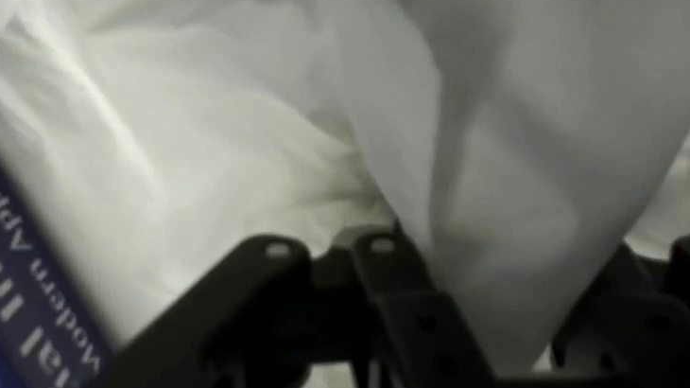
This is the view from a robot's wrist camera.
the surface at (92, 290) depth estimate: 181 millimeters.
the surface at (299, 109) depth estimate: 155 millimeters.
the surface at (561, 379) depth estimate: 95 millimeters.
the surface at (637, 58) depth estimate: 136 millimeters.
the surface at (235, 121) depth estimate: 158 millimeters.
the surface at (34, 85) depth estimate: 160 millimeters.
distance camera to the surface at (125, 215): 170 millimeters.
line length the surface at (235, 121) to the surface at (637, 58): 86 millimeters.
